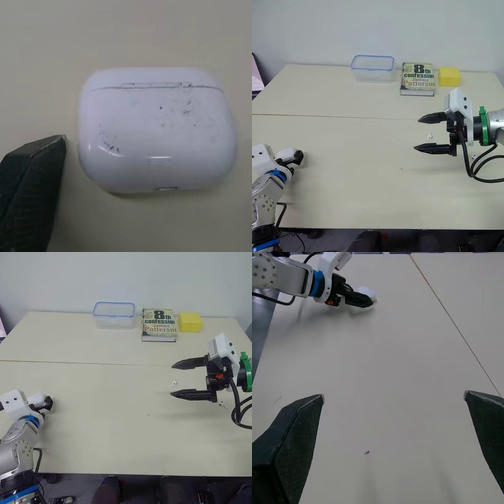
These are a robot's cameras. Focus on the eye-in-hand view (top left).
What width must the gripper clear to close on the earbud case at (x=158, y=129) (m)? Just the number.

0.048

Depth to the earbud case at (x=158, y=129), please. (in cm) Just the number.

8.5

